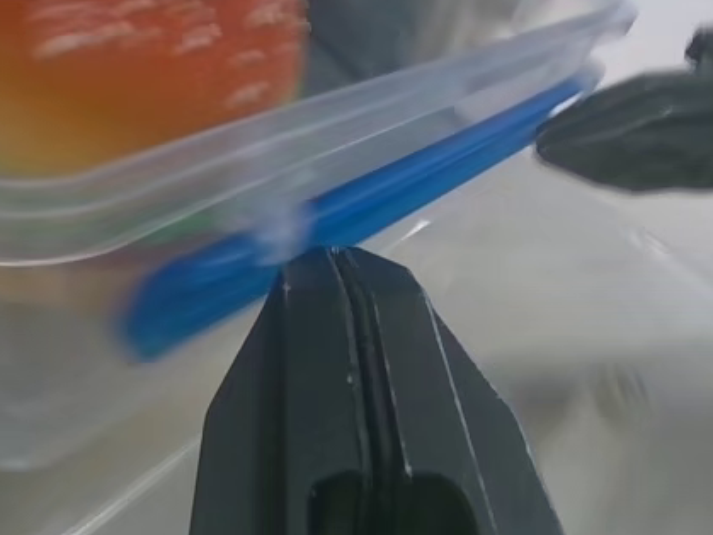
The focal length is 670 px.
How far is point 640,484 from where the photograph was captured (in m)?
0.201

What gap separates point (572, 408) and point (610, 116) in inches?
3.66

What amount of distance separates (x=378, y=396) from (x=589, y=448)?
0.159m

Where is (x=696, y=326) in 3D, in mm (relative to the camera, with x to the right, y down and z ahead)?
(124, 21, 258)

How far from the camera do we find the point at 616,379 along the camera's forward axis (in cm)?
22.9

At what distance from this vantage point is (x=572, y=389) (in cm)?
22.0

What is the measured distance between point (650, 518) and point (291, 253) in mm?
138

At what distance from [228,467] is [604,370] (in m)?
0.192

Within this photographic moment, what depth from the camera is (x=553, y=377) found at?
0.222 meters

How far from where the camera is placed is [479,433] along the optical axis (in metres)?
0.064

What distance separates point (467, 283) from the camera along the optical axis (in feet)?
0.789

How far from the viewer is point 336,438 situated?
62 millimetres

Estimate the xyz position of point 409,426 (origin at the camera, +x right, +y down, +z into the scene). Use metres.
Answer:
(0.005, 0.015, 0.064)

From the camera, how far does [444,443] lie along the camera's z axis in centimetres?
6.3

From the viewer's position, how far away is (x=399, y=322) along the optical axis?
75 mm

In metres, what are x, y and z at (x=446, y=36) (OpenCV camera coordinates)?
(0.037, -0.094, 0.273)
